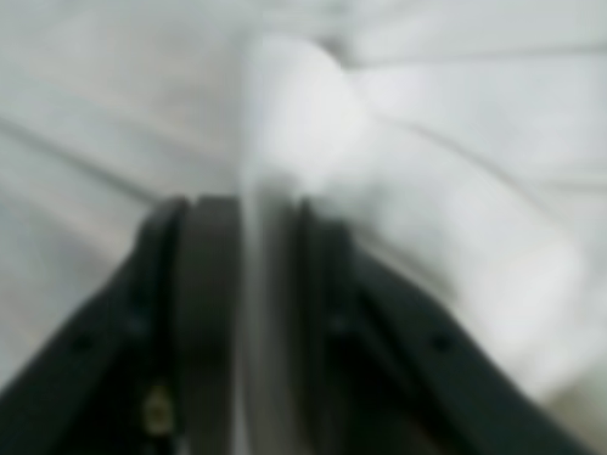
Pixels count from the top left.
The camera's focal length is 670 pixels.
Work out how far pixel <50, 292> is from the camera's viewpoint. Roughly 0.207 meters.
Looking at this photo, what's the depth of pixel <190, 338>? It's roughly 0.090 meters from the lens.
Work out how far pixel <66, 410> is from the camera's viewpoint. Close to 0.069 meters.
Which is farther out, pixel <364, 331> or pixel <7, 420>? It would be pixel <364, 331>.
please estimate depth for pixel <582, 355> 0.136 meters.
How far off is pixel <524, 185> from whoever took this picture? The depth is 0.144 meters.
